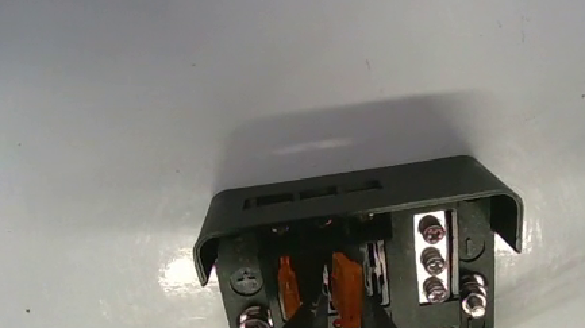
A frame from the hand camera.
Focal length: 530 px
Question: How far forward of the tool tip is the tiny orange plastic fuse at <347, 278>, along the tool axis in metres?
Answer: 0.007

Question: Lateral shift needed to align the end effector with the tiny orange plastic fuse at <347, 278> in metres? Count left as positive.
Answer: -0.008

